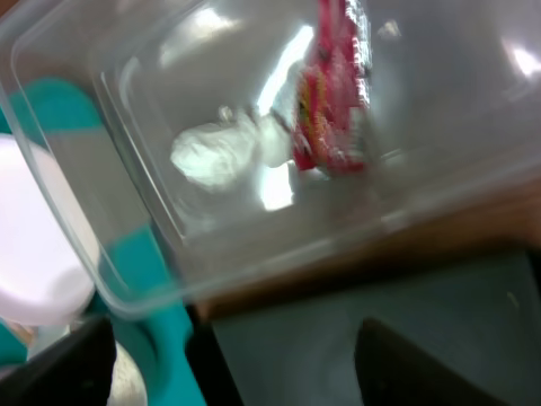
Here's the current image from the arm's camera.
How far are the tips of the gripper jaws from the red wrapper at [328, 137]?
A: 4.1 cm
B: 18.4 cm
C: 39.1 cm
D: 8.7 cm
B
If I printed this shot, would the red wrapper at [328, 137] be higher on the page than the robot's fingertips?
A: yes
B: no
A
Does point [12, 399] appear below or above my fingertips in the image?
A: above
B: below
B
